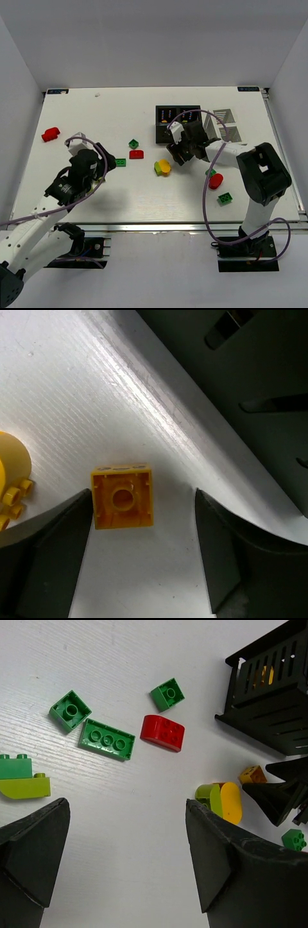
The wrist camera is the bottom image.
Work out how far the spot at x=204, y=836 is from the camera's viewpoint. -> The depth is 10.8 centimetres.
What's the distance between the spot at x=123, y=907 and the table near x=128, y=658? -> roughly 31.8 centimetres
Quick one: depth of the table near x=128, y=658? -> 33.0 centimetres or so.
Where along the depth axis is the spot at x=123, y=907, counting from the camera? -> I'd say 30.6 centimetres.
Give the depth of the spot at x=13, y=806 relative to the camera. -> Close to 25.1 centimetres.
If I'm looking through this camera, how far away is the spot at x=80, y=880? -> Close to 28.1 centimetres.
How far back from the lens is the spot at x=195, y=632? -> I'd say 39.4 centimetres.
